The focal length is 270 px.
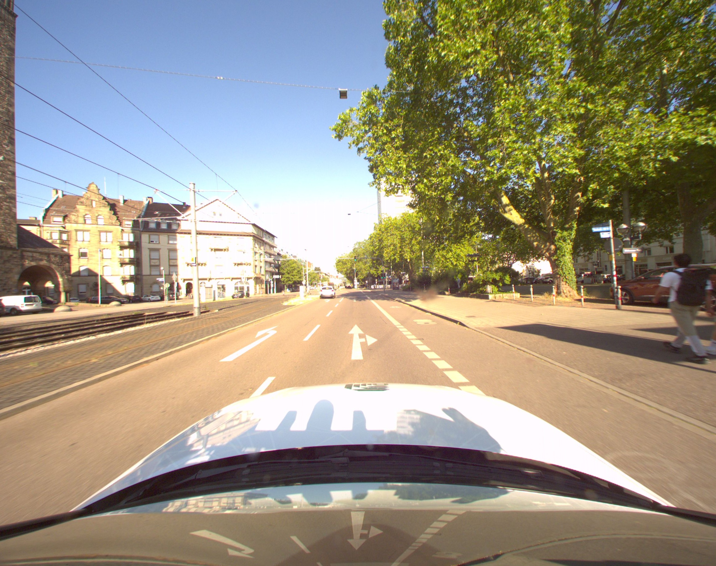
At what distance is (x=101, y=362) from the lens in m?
5.74

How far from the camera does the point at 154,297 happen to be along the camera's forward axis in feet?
180

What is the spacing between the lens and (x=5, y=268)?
2804 cm

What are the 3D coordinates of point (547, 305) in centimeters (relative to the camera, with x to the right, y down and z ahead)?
(936, 119, 1358)

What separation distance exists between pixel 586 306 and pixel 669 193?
15.1 metres

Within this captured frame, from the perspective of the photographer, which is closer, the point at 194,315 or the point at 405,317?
the point at 405,317

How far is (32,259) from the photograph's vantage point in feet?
99.8

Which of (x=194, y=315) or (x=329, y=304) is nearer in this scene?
(x=194, y=315)

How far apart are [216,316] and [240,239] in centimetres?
5892

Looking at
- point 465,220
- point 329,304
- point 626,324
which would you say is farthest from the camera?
point 465,220

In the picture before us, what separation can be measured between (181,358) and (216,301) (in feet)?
105

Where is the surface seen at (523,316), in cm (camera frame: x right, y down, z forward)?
(639, 136, 1069)

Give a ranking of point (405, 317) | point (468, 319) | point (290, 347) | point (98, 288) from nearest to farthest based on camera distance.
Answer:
point (290, 347) < point (468, 319) < point (405, 317) < point (98, 288)

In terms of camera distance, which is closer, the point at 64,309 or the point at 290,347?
the point at 290,347

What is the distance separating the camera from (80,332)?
1149 cm

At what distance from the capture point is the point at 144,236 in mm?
59515

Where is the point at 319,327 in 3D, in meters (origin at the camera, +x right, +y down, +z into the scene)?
(-1.70, 1.75, 10.34)

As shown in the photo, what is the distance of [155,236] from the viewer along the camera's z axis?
60.3 metres

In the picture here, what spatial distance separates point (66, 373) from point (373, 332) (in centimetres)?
709

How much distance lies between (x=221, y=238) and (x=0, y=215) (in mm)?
38604

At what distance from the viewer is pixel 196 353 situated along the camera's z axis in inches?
255

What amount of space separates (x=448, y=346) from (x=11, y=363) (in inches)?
397

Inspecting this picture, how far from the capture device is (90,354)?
6.70 m
